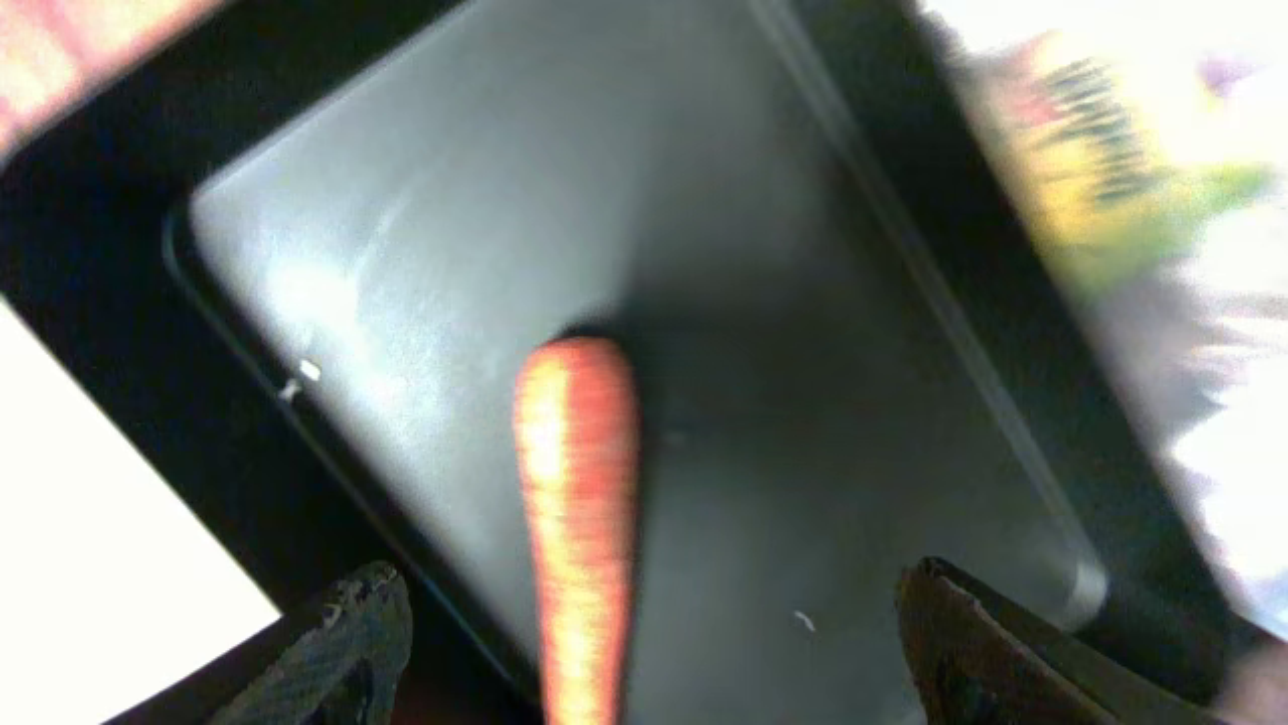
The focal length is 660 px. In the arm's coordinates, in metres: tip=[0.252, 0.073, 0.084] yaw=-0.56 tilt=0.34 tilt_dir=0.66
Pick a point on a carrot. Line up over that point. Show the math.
Carrot: pixel (574, 526)
Spot straight below the gripper: (610, 459)
Gap right in the image: about -0.009 m
Gap up in the image: about -0.016 m
Image right, in the arm's axes = (cos(yaw), sin(yaw)) = (cos(-0.56), sin(-0.56)) = (0.847, -0.531)
Image up, in the arm's axes = (-sin(yaw), cos(yaw)) = (0.531, 0.847)
Move = gap right * image right + gap up * image up = -0.009 * (0.847, -0.531) + (-0.016) * (0.531, 0.847) = (-0.016, -0.009) m
Target = tip + move = (0.252, 0.073) + (-0.016, -0.009) = (0.236, 0.064) m
Length of the move = sqrt((-0.016)^2 + (-0.009)^2) = 0.018 m
Lined up to begin with (within 0.02 m)? 0.018 < 0.02, so yes
